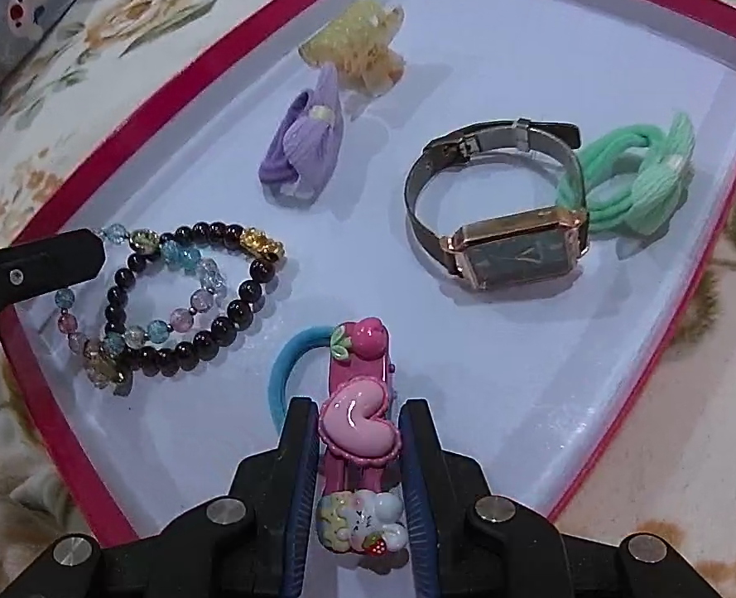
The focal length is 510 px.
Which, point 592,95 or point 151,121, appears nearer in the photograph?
point 592,95

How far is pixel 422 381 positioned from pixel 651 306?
0.071 meters

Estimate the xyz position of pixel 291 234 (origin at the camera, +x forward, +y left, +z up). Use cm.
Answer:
(17.9, 2.7, 2.3)

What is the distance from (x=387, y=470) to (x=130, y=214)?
0.163m

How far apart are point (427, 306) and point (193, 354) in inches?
3.06

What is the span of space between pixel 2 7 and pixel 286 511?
60.5cm

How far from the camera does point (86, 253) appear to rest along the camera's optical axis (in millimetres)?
165

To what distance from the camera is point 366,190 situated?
0.181 metres

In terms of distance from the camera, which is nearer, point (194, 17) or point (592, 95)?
point (592, 95)

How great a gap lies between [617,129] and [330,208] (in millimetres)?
105

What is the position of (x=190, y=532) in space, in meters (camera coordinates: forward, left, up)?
(0.073, 0.028, -0.038)

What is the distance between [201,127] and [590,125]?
0.563 ft

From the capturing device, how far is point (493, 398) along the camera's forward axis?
135 millimetres

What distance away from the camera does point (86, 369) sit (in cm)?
17.4

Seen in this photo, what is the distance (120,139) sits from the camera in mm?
200

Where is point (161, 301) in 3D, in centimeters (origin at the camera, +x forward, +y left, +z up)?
(17.9, 7.6, -0.1)

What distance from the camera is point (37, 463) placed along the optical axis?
0.189m

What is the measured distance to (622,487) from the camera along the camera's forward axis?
112 millimetres

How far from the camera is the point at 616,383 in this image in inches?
4.96

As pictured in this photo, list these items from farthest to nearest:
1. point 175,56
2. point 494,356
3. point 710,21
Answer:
point 175,56 > point 710,21 > point 494,356

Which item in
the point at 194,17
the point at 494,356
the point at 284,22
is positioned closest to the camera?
the point at 494,356

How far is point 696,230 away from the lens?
0.453 feet

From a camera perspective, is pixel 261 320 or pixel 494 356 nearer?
pixel 494 356
